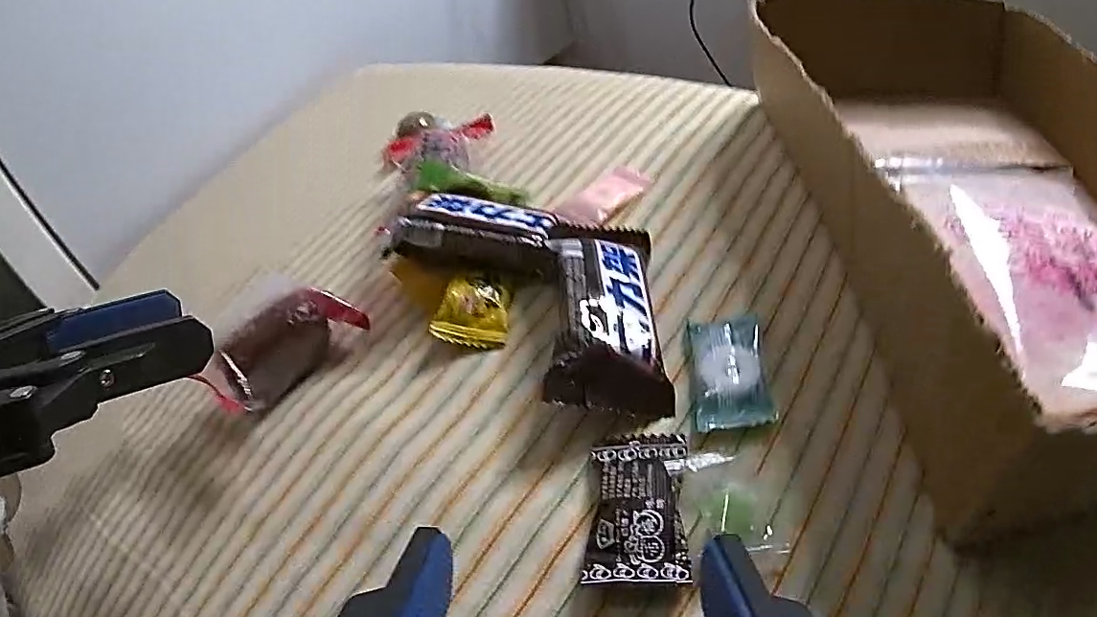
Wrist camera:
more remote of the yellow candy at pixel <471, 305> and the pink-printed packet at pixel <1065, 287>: the yellow candy
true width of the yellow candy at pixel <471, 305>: 1.0 inches
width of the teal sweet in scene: 0.9 inches
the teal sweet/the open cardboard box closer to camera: the open cardboard box
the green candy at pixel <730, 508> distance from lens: 6.2 inches
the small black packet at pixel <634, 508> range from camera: 6.0 inches
